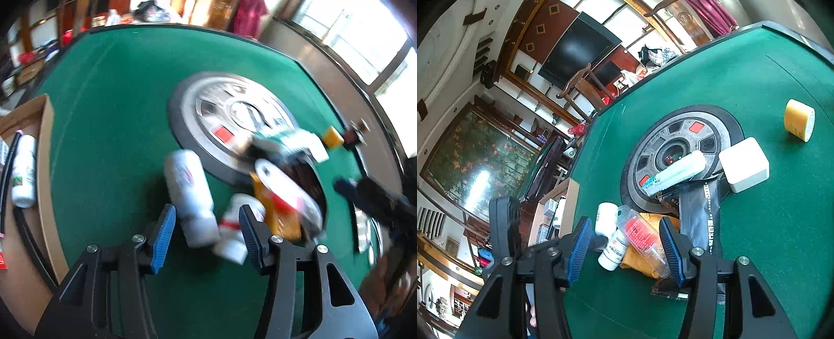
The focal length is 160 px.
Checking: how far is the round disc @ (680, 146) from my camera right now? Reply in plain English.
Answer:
It's about 254 mm away.
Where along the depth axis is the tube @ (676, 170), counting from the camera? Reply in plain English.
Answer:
Depth: 173 mm.
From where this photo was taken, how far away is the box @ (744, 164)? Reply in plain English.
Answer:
Approximately 134 mm.
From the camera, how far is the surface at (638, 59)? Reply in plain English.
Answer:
I'd estimate 1834 mm.
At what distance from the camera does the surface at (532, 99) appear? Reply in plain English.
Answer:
It's about 2559 mm away.
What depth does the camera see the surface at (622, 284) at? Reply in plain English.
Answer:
I'd estimate 186 mm.
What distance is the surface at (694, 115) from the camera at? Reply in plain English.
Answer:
Looks like 265 mm.
